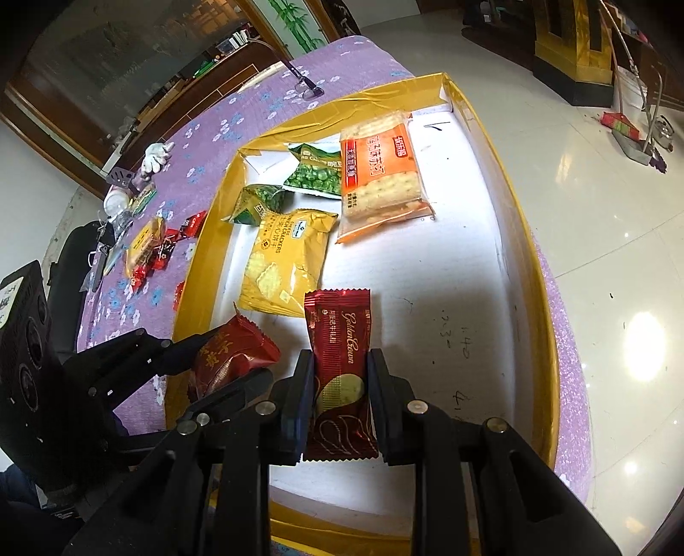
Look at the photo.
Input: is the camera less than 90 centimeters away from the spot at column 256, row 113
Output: Yes
